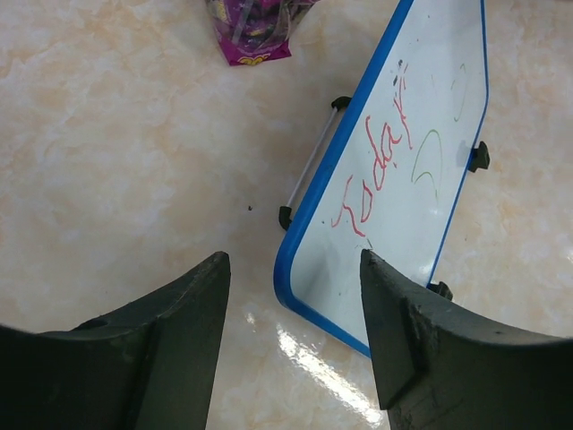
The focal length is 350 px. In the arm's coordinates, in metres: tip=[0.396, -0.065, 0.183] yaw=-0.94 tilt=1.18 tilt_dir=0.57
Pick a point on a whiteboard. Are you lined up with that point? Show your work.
Whiteboard: pixel (382, 193)
Spot straight below the gripper: (293, 260)
Offset right in the image ≈ 0.055 m
Offset up in the image ≈ 0.044 m
Image right, in the arm's axes = (cos(yaw), sin(yaw)) = (cos(-0.94), sin(-0.94)) = (0.590, -0.808)
Image up, in the arm's axes = (-sin(yaw), cos(yaw)) = (0.808, 0.590)
Move = offset right × image right + offset up × image up = 0.055 × (0.590, -0.808) + 0.044 × (0.808, 0.590) = (0.068, -0.018) m
Goal = tip + move = (0.396, -0.065) + (0.068, -0.018) = (0.464, -0.083) m
Length of the move = √(0.068² + (-0.018)²) = 0.070 m
Lined up (within 0.02 m)? 0.070 ≥ 0.02, so no
